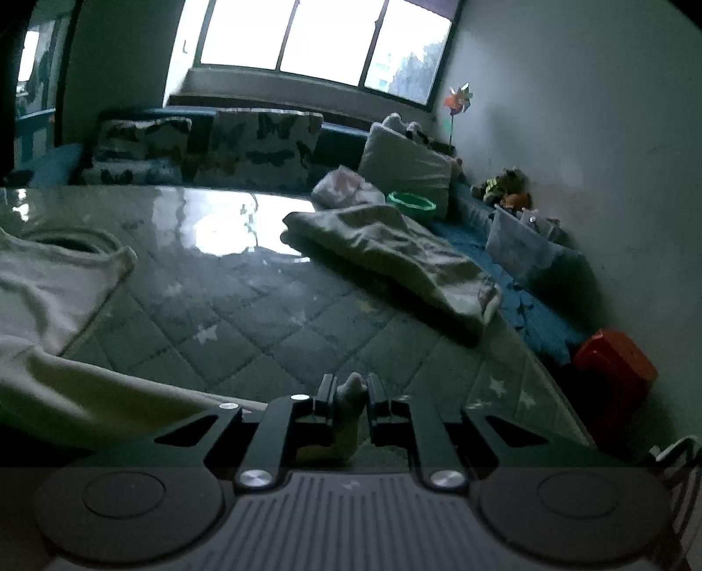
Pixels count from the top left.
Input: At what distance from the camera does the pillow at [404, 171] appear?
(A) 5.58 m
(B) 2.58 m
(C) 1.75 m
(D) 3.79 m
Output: C
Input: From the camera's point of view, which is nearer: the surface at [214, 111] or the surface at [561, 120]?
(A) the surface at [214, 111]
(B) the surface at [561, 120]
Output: B
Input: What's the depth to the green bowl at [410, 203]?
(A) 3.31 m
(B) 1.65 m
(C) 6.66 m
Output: B
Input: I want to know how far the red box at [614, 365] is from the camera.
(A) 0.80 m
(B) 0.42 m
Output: A
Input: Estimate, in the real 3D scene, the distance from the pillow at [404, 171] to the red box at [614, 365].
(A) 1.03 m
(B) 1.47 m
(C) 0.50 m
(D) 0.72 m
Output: B
